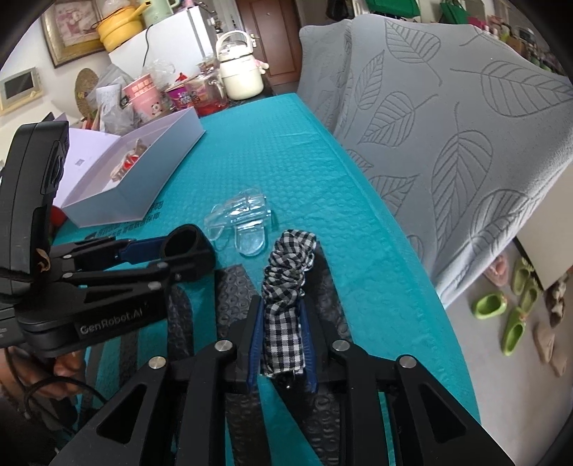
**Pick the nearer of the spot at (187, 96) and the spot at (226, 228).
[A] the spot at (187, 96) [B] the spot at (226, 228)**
B

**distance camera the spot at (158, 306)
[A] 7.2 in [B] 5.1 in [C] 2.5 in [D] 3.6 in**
D

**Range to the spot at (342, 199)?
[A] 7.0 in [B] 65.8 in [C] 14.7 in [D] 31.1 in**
A

